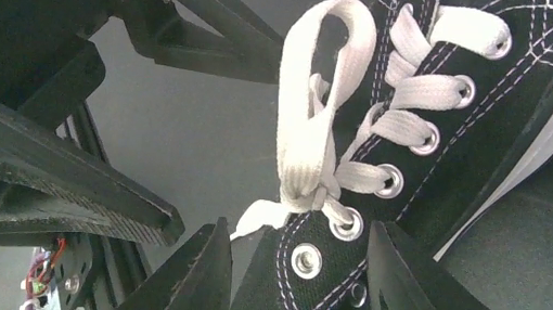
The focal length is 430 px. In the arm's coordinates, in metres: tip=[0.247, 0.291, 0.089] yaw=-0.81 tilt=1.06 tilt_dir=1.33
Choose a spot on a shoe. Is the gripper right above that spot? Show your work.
Shoe: at (509, 117)
Going straight down, the gripper lands at: (461, 251)
Offset right in the image ≈ 0.034 m
Offset up in the image ≈ 0.034 m
Image right, in the arm's axes = (cos(yaw), sin(yaw)) = (cos(-0.81), sin(-0.81)) = (0.689, -0.724)
Image up, in the arm's axes = (-sin(yaw), cos(yaw)) = (0.724, 0.689)
Move = offset right · image right + offset up · image up = 0.034 · (0.689, -0.724) + 0.034 · (0.724, 0.689) = (0.048, -0.001) m
Target = tip + move = (0.247, 0.291) + (0.048, -0.001) = (0.295, 0.290) m
Length of the move = √(0.048² + (-0.001)²) = 0.048 m
Lined up (within 0.02 m)? 0.048 ≥ 0.02, so no
